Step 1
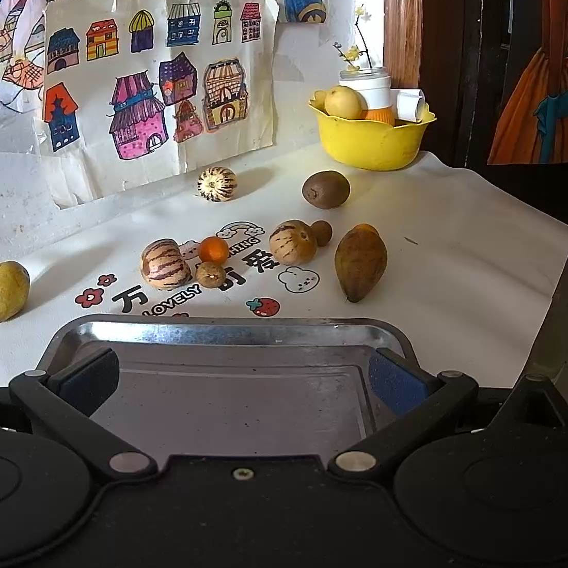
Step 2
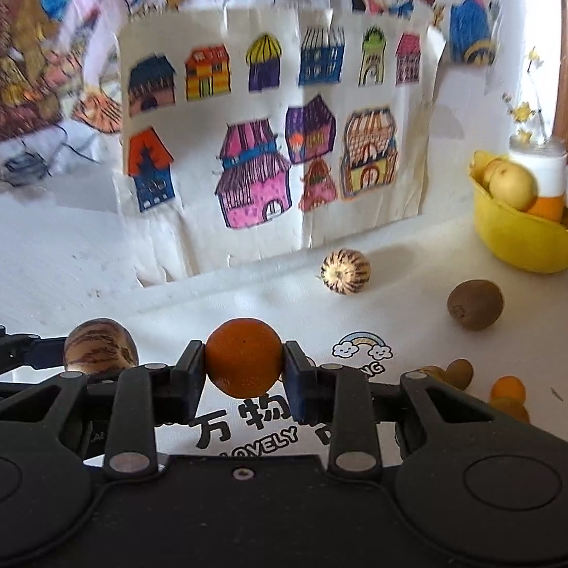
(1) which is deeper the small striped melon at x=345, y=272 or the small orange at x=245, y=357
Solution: the small striped melon
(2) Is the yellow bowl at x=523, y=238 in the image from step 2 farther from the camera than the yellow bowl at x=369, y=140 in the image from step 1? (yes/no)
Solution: no
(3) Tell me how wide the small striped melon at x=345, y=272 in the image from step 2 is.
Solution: approx. 0.054 m
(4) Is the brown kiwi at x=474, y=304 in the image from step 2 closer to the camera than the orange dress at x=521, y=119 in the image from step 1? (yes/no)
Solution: yes
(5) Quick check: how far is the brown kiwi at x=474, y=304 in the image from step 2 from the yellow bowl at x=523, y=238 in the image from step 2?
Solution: approx. 0.125 m
